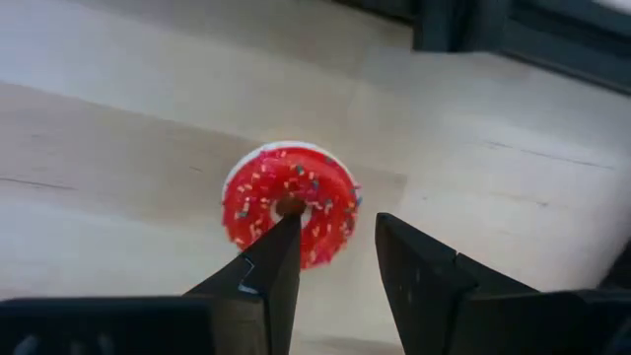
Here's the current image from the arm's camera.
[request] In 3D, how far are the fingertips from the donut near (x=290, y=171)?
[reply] approximately 1.1 inches
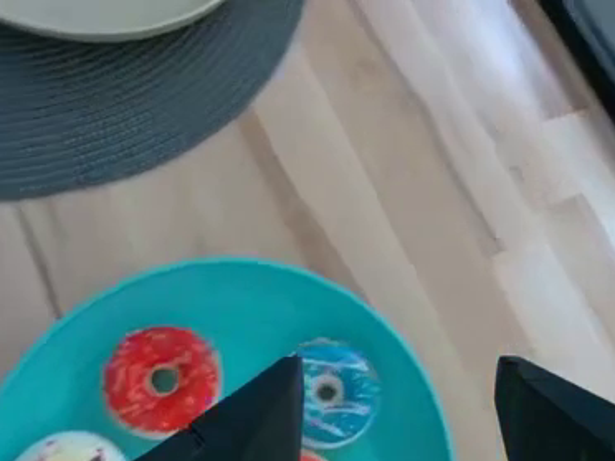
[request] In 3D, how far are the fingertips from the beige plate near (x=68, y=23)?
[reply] approximately 10.9 inches
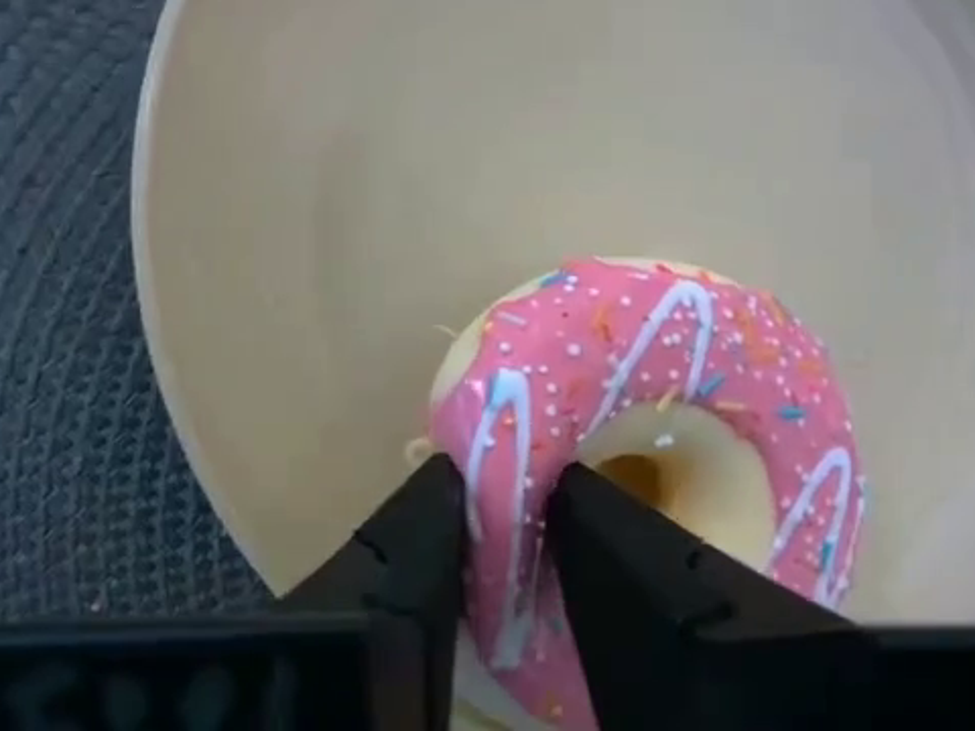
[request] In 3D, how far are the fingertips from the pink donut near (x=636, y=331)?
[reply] approximately 1.3 inches
